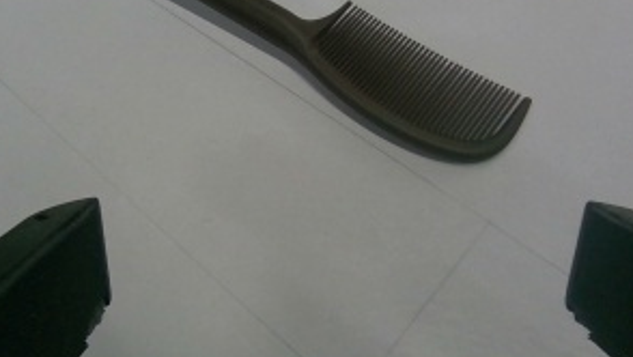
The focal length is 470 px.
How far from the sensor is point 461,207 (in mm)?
205

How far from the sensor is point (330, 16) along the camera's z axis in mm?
245

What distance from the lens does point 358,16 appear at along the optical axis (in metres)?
0.247

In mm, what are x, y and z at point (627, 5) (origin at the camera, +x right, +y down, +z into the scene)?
(156, -87, 245)

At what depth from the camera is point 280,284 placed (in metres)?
0.195

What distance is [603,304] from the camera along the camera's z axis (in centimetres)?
8.7

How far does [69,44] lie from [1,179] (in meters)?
0.087

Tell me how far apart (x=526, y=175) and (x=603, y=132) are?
4.2 centimetres

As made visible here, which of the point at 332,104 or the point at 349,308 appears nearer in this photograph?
the point at 349,308

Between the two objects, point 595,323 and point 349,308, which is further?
point 349,308

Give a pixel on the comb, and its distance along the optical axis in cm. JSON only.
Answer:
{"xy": [354, 52], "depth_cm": 23.7}

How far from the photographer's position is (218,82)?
241 mm

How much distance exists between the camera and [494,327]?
0.183m

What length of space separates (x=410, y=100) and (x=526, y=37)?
7.2cm

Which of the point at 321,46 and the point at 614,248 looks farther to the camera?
the point at 321,46

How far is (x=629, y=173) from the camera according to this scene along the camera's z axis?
207mm

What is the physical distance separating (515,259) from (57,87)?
24.3cm

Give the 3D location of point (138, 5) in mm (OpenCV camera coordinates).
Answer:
(-104, -101, 269)
